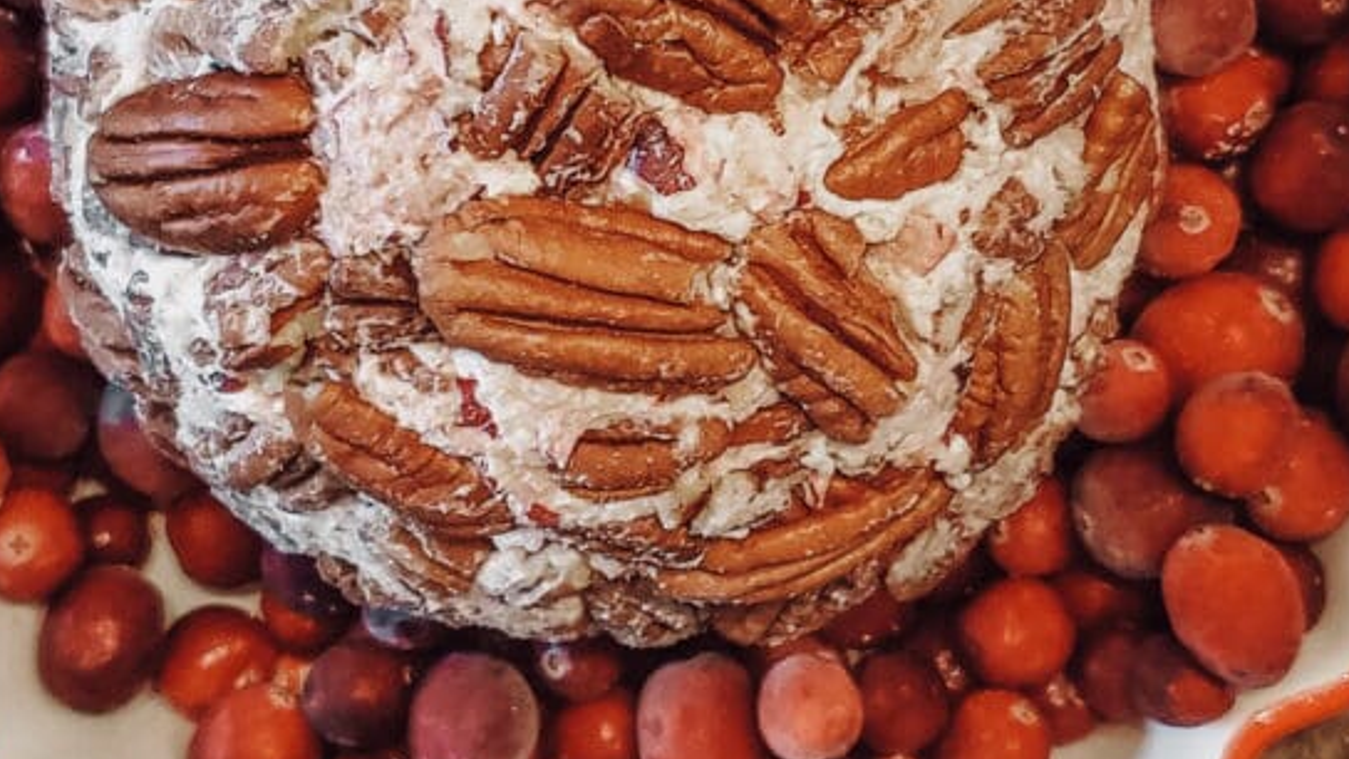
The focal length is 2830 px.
### What does the pecan half located at (581, 293) measure lengthwise? A rough figure will do.
3cm

### Let me check the distance from the cranberry located at (698, 735) to the pecan-covered cheese ball located at (603, 102). A rough figure will do.
8cm

### What is the depth value of the cranberry located at (698, 735)? A rough figure will do.
30cm

